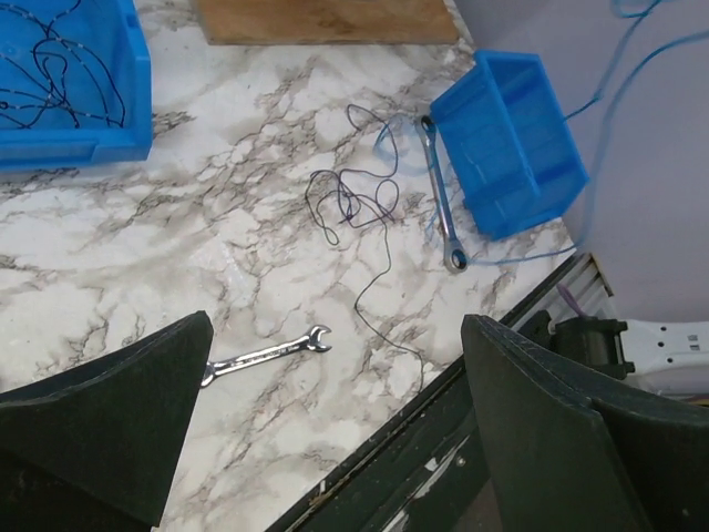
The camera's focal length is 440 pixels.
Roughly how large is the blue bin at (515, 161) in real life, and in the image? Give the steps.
Real span ~ 24.6 cm
Opposite edges: (475, 64), (540, 223)
Apparent span = sqrt((540 - 475)**2 + (223 - 64)**2) = 172 px
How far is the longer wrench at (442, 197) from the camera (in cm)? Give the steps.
Real span ~ 23.4 cm
Opposite edges: (425, 115), (458, 273)
Apparent span = sqrt((458 - 425)**2 + (273 - 115)**2) = 161 px
Depth = focal length * real span / apparent span = 440 * 23.4 / 161 = 64.0 cm
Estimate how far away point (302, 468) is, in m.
0.411
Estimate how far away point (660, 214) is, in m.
0.689
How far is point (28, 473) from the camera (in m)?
0.064
